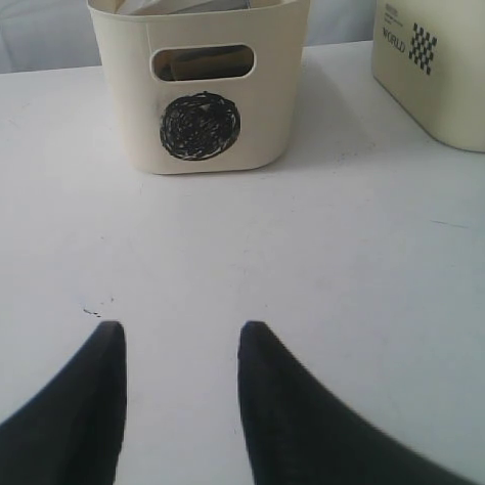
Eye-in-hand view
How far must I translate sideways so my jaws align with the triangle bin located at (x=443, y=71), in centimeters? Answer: Right: 20.0 cm
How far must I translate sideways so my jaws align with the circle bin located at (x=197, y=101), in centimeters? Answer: Right: 1.5 cm
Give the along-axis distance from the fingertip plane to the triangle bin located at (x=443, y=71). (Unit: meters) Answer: Approximately 0.298 m
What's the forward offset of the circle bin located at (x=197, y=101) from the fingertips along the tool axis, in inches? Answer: Approximately 10.6 in
